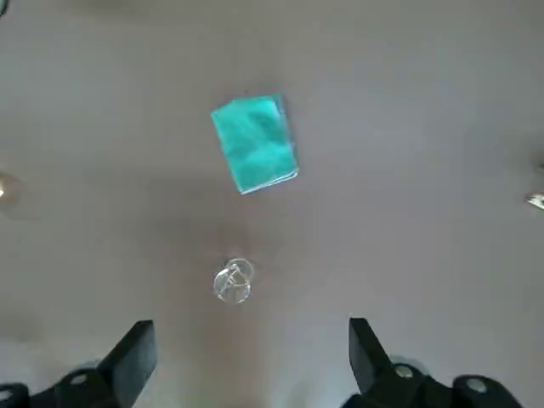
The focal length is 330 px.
(1) From the jaws, how far left or right is the green cloth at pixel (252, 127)? Report lengths in centimetres.
Solution: left 2.8
(2) Would the hand remain short of the green cloth following a 30 centimeters forward move along its axis? Return a boolean.
Solution: true
(3) Gripper vs the green cloth in the camera picture: move up or move down to point straight at it?
Solution: up
